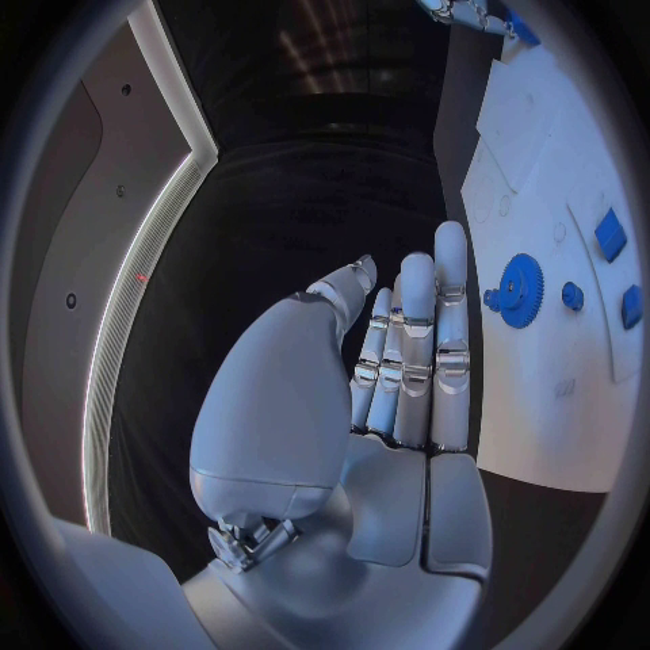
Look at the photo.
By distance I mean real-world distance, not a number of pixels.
Say how far pixel (329, 253) is from pixel (366, 130). Tell me briefly.
Answer: Straight-line distance, pixel (329, 253) to pixel (366, 130): 85.5 cm.
Length of the straight line joining pixel (274, 142) and pixel (322, 121)? Use a full sentence.
Answer: The Euclidean distance from pixel (274, 142) to pixel (322, 121) measures 37.0 cm.
Checking: how far is pixel (191, 168) from my camera right now? Use a full sentence.
Answer: Relative to the camera, pixel (191, 168) sits at a depth of 106.6 cm.
Less than 100 cm between the lens and pixel (201, 379)?
Answer: yes
What's the depth to pixel (274, 142)? Use a full sentence.
Answer: The scene depth at pixel (274, 142) is 105.0 cm.
